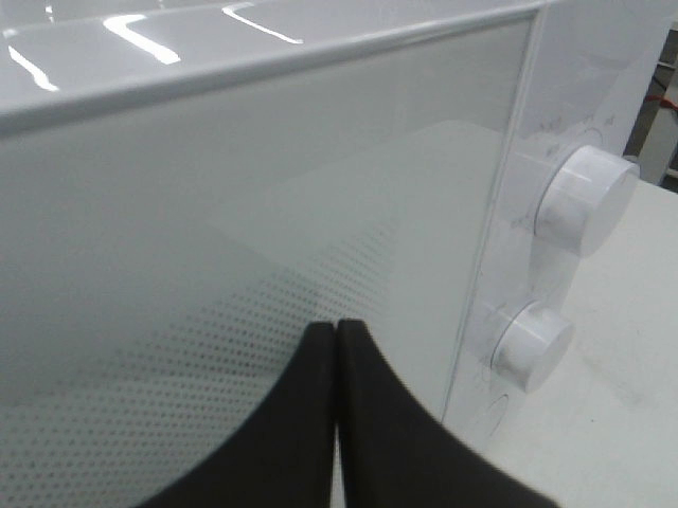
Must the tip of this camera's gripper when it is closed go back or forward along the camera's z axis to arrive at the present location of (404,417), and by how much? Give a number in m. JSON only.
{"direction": "back", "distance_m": 0.042}

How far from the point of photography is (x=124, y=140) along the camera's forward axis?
0.248 ft

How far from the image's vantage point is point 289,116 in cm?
9.4

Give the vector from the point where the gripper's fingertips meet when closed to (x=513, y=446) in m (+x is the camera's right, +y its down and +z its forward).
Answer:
(0.102, 0.093, 0.186)

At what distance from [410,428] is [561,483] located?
0.263 m

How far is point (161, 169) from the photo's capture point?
8.1 cm

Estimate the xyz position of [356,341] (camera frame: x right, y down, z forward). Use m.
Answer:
(0.004, 0.022, 0.105)

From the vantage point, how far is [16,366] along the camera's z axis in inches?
3.05

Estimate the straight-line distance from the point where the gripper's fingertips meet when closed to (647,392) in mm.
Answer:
301

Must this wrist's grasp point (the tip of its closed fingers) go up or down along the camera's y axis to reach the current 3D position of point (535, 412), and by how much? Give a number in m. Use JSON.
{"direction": "down", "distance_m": 0.080}

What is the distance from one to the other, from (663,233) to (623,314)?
13.9 centimetres

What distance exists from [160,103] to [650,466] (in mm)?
331

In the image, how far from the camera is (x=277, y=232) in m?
0.103

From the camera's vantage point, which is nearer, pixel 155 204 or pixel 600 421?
pixel 155 204

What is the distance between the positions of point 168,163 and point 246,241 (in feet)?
0.075

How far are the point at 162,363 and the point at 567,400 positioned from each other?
0.306 m

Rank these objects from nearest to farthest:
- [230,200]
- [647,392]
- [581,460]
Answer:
[230,200]
[581,460]
[647,392]

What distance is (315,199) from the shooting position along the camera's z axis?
0.350ft

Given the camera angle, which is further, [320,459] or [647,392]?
[647,392]

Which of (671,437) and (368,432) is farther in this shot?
(671,437)

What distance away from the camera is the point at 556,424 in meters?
0.317

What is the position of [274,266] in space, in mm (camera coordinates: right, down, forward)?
(-13, 7, 106)

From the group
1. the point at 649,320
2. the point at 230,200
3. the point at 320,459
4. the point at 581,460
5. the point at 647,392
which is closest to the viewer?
the point at 320,459

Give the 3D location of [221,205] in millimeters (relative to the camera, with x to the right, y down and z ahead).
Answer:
(-20, -4, 91)

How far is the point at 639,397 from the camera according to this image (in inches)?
13.07

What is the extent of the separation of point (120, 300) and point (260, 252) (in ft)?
0.089

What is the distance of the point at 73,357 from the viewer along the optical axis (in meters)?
0.083
